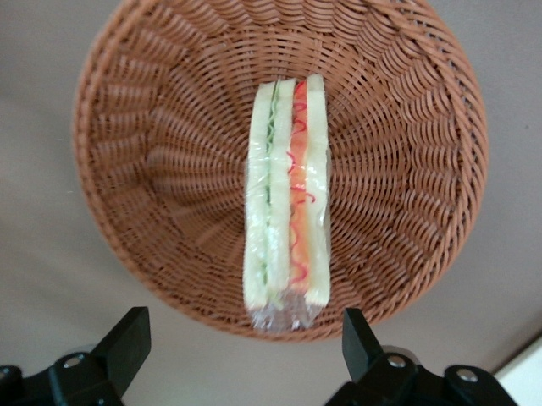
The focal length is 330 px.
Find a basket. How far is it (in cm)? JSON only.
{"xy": [152, 169], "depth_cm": 29.2}
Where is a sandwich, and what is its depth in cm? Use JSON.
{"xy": [286, 199], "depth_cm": 19.2}
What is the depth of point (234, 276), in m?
0.32
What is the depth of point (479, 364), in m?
0.35
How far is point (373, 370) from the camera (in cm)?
10.0
